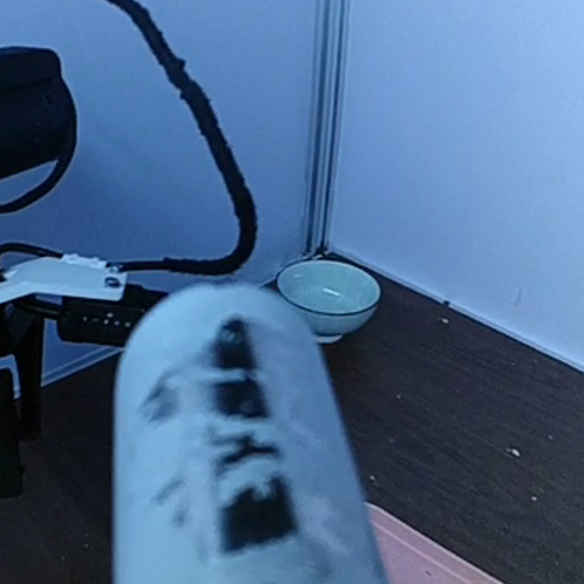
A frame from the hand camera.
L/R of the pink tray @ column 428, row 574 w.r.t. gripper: right
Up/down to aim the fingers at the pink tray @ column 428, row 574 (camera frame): down
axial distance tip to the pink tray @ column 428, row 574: 15 cm
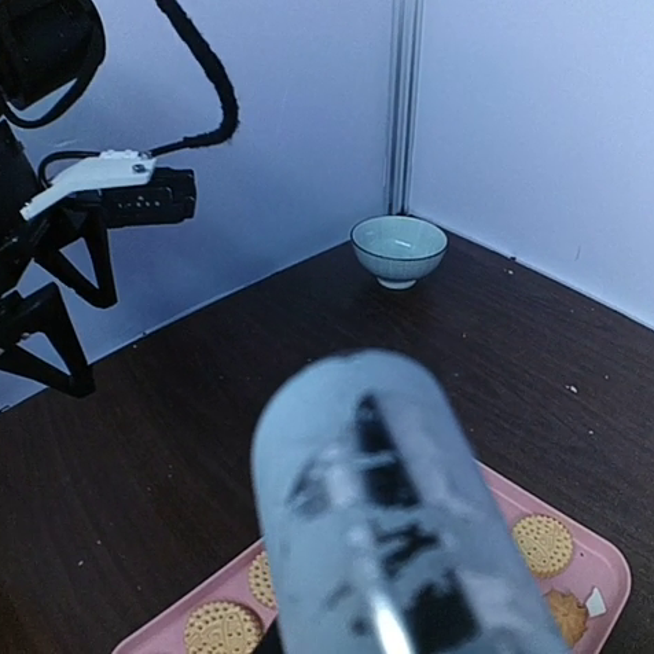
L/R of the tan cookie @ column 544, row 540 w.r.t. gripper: right
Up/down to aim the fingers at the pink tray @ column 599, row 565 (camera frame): down
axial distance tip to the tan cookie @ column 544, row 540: 14 cm
